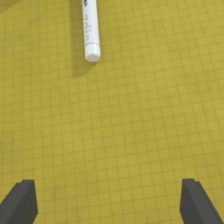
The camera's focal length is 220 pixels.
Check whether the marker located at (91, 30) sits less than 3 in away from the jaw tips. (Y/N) N
